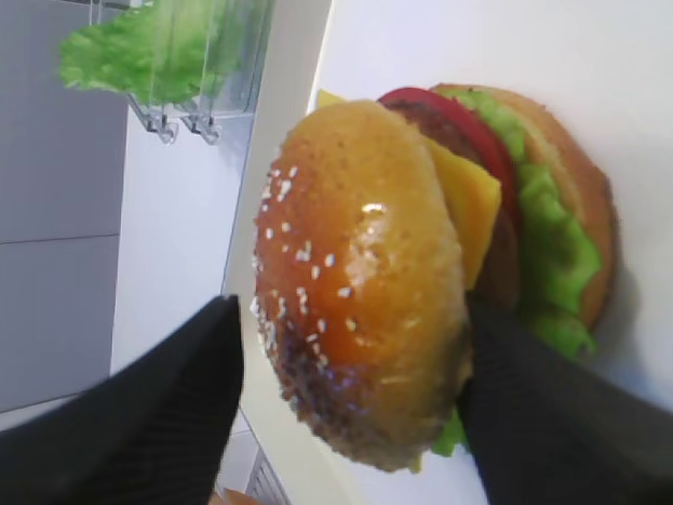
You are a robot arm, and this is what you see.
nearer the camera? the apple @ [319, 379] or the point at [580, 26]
apple not visible

I want to know how far the point at [393, 140] is from the camera.
0.103 meters

How far are the point at [144, 330] and the point at [184, 408] from each other?
0.526 meters

Point to the hamburger, then give the depth in m.
[360, 276], 0.098 meters

